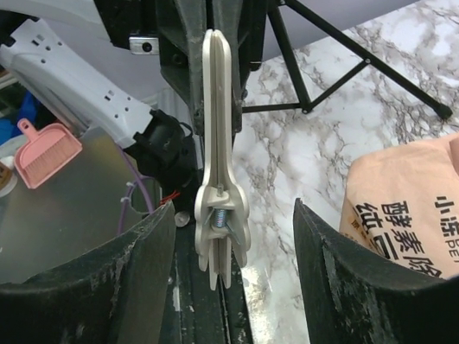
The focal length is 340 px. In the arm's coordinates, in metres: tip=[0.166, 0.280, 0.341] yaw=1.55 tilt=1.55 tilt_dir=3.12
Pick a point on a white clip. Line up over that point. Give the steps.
White clip: pixel (226, 207)
Where the gripper would land: (233, 212)
Gap right in the picture ≈ 0.000 m
Gap up in the picture ≈ -0.002 m
Picture right, in the arm's axes = (cos(yaw), sin(yaw)) = (cos(1.55), sin(1.55)) = (0.021, 1.000)
Picture up, in the arm's axes = (-sin(yaw), cos(yaw)) = (-1.000, 0.021)
Move = gap right · picture right + gap up · picture up = 0.000 · (0.021, 1.000) + (-0.002) · (-1.000, 0.021) = (0.002, 0.000) m
Goal = tip + move = (0.166, 0.280) + (0.002, 0.000) = (0.168, 0.280) m
Length of the move = √(0.002² + 0.000²) = 0.002 m
Lined up already (within 0.02 m)? 0.002 < 0.02, so yes
